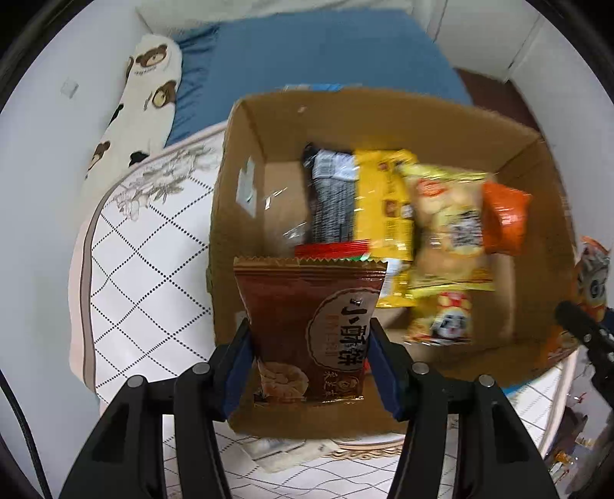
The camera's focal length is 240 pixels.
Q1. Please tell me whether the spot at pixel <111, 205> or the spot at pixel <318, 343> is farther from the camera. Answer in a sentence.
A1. Ranking the spot at pixel <111, 205> and the spot at pixel <318, 343> by depth, the farther comes out as the spot at pixel <111, 205>.

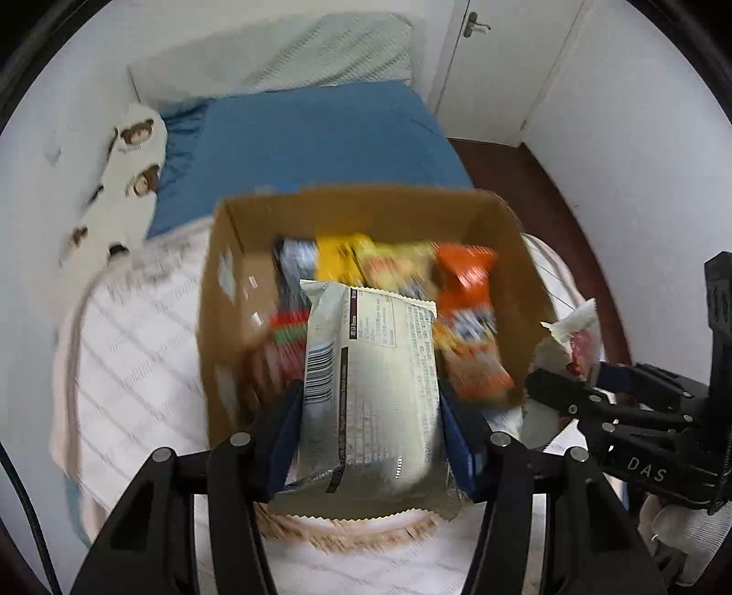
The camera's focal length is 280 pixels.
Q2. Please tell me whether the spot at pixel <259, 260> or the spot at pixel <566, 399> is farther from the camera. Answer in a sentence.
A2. Ranking the spot at pixel <259, 260> and the spot at pixel <566, 399> by depth, the farther comes out as the spot at pixel <259, 260>.

